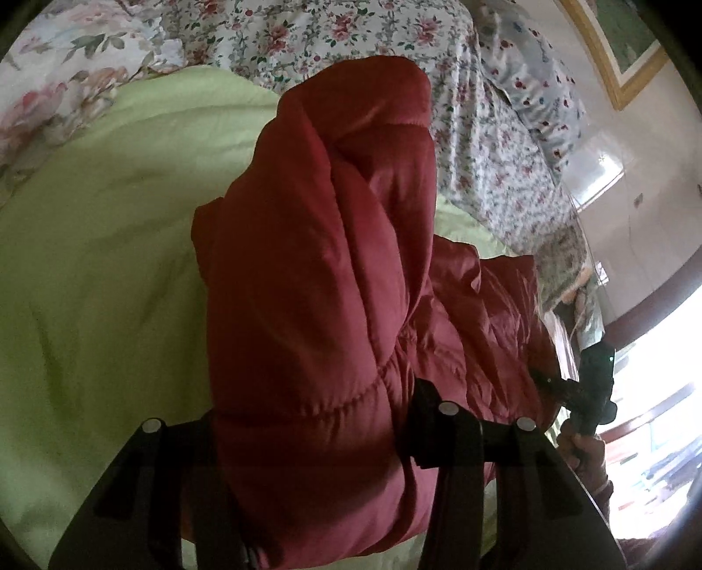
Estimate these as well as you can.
From the look of it, the flower-print sheet @ (x=483, y=144) is 19 in from the camera.
From the camera's viewpoint, the farther of point (x=152, y=330) and the red puffer jacket @ (x=315, y=264) is point (x=152, y=330).
The z-distance from the camera to point (x=259, y=406) is 3 in.
